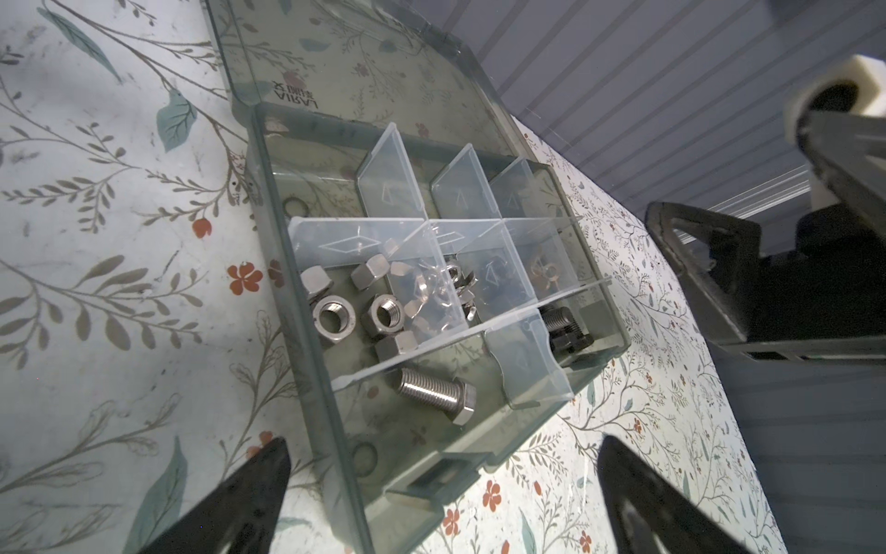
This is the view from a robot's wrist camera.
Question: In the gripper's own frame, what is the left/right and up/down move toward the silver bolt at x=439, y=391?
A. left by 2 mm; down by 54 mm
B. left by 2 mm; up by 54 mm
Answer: A

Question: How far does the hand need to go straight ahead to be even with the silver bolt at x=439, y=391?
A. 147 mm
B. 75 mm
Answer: B

